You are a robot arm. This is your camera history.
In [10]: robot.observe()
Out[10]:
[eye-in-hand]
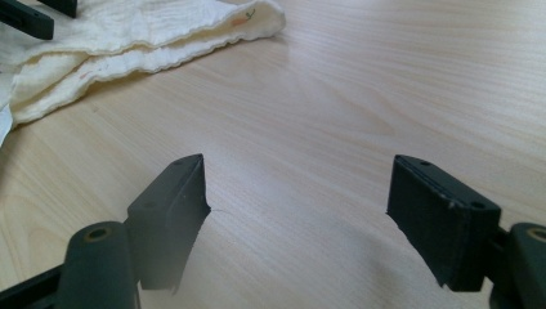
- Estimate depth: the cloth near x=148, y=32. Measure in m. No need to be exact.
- 0.27 meters
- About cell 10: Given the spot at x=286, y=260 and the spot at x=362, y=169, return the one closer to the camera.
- The spot at x=286, y=260
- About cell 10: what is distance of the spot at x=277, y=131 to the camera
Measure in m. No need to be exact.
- 0.18 meters
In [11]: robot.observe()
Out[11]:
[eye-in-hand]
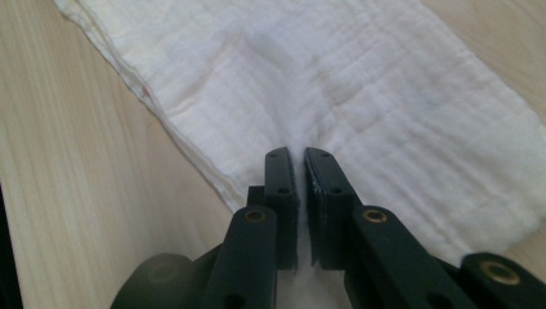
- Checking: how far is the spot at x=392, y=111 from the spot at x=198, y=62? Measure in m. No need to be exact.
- 0.09 meters
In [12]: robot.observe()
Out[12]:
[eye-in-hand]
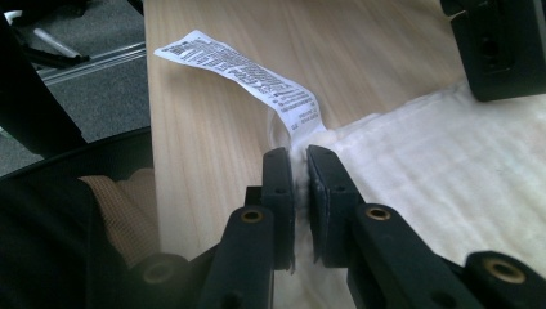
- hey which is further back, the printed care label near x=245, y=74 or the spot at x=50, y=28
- The spot at x=50, y=28
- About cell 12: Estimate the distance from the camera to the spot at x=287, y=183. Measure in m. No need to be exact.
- 0.08 meters
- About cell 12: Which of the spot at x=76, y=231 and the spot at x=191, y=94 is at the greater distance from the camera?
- The spot at x=76, y=231
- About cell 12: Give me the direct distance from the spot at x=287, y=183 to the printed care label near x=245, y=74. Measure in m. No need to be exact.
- 0.07 meters
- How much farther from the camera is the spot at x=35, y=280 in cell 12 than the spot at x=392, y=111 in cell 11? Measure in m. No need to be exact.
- 0.03 meters
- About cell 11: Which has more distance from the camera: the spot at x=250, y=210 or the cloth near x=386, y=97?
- The cloth near x=386, y=97
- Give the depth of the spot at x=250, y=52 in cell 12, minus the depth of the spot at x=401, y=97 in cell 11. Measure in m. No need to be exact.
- 0.03 meters
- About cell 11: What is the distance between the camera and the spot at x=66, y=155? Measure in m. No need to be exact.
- 0.13 meters
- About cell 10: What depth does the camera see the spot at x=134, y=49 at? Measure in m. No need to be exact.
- 0.26 meters
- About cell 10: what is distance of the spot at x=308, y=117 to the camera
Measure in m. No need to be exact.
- 0.18 meters
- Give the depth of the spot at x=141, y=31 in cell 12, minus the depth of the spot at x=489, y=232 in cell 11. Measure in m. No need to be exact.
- 1.14 meters
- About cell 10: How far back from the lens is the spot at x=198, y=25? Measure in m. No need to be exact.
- 0.25 meters
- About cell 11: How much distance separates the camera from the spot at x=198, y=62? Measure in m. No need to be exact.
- 0.13 meters
